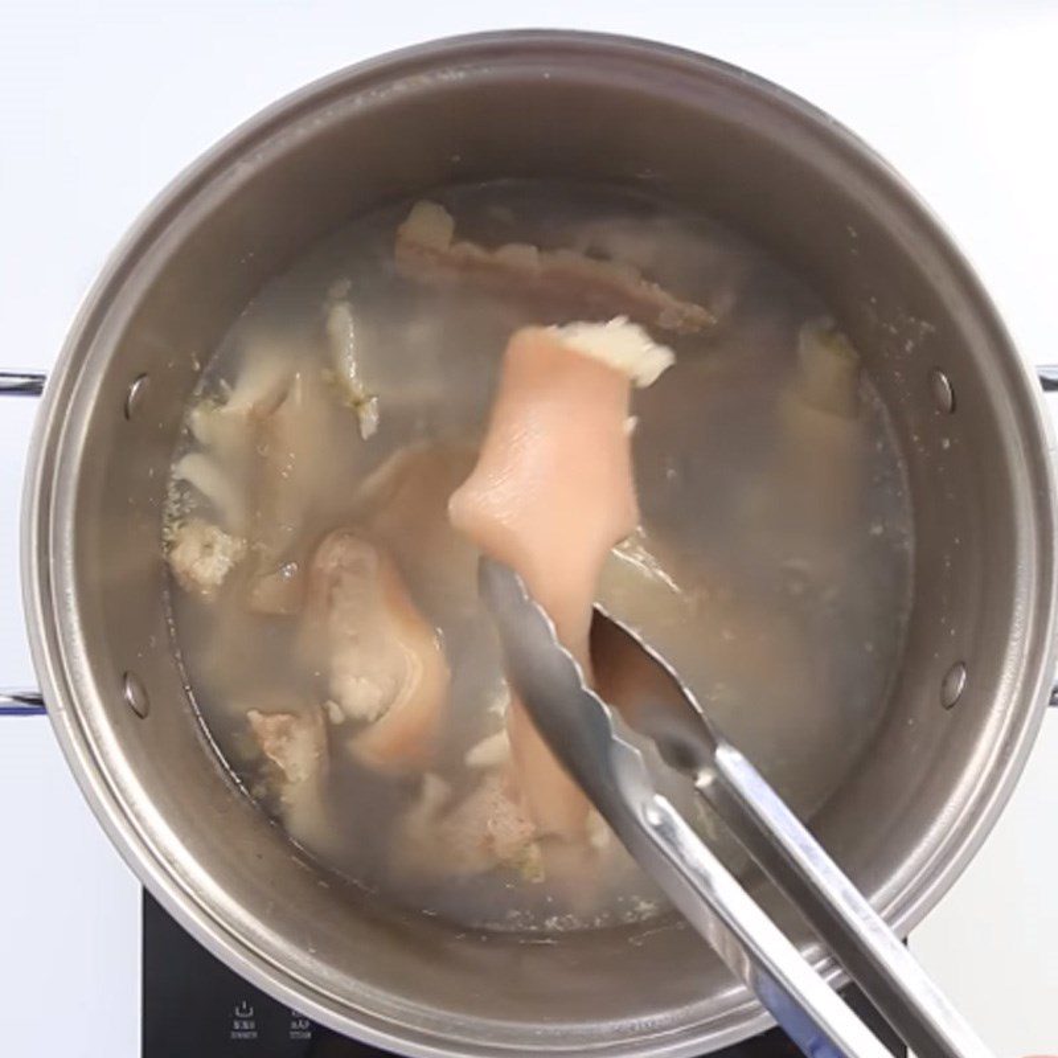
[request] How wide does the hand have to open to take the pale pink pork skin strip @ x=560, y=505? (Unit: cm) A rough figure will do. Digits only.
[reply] 5
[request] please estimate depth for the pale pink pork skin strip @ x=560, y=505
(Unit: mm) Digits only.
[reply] 599
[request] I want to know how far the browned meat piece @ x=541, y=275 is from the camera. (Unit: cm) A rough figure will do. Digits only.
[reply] 64
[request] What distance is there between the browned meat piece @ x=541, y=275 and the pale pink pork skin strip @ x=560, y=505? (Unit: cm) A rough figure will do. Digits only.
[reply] 8
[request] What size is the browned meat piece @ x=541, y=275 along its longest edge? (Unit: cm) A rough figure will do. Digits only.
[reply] 10
